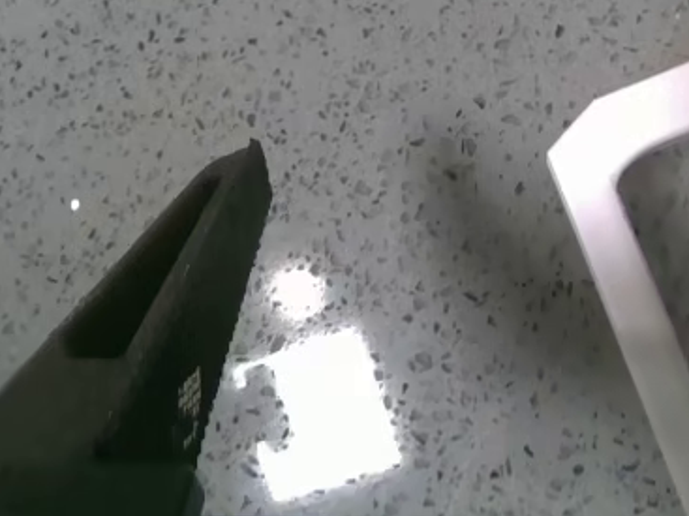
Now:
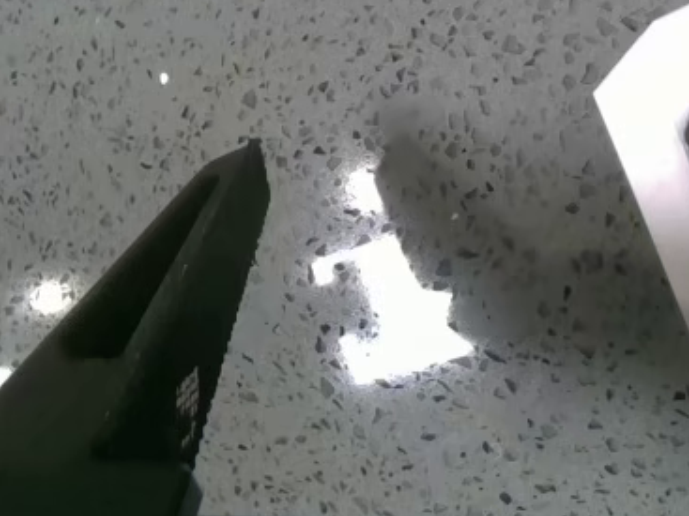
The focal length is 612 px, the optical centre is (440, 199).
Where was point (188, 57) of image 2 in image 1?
[100, 185]
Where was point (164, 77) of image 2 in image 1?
[75, 204]
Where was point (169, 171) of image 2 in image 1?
[73, 285]
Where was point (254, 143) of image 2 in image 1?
on the gripper
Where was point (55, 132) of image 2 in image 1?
out of view
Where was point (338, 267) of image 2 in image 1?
hidden
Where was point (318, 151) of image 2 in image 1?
hidden
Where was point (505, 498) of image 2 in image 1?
out of view
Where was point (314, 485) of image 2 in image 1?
out of view
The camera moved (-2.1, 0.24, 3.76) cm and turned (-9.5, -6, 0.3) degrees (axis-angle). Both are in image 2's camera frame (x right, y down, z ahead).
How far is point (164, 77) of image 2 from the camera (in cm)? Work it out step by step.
Match in image 1: (75, 204)
Lens distortion: small
With the camera's turn undone = (75, 204) rotated by (9.5, 6, -0.3) degrees = (153, 106)
Shift in y = 106 - 77 = 29 px
Pixels from centre = 106 - 199 = -93 px
Depth = (focal length * move down - pixels from centre * move ahead) / shift = (612 * 0.24 - (-93) * 3.76) / 29 = (146.88 - (-349.68)) / 29 = 496.56 / 29 = 17.1 cm
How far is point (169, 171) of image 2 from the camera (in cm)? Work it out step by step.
Match in image 1: (73, 285)
Lens distortion: small
With the camera's turn undone = (73, 285) rotated by (9.5, 6, -0.3) degrees = (158, 183)
Shift in y = 183 - 171 = 12 px
Pixels from centre = 183 - 199 = -16 px
Depth = (focal length * move down - pixels from centre * move ahead) / shift = (612 * 0.24 - (-16) * 3.76) / 12 = (146.88 - (-60.16)) / 12 = 207.04 / 12 = 17.3 cm
